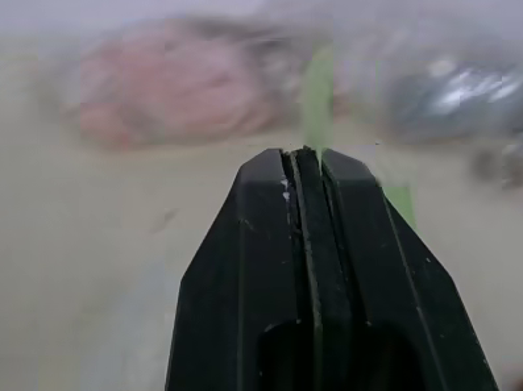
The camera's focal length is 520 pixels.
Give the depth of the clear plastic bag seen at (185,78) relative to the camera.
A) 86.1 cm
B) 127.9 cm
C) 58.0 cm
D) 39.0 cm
D)
